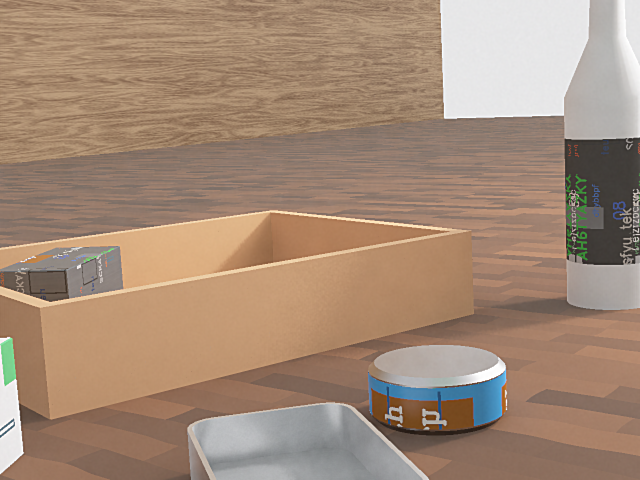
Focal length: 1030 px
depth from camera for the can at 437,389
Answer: About 59.6 centimetres from the camera.
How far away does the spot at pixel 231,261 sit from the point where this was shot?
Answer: The depth is 109.6 centimetres.
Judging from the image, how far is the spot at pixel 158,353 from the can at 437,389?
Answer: I get 21.9 centimetres.
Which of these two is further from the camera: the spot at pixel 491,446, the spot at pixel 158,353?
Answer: The spot at pixel 158,353, I'd say.
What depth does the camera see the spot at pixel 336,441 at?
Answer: Roughly 58.3 centimetres from the viewpoint.
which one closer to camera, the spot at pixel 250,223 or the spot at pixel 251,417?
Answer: Closer: the spot at pixel 251,417
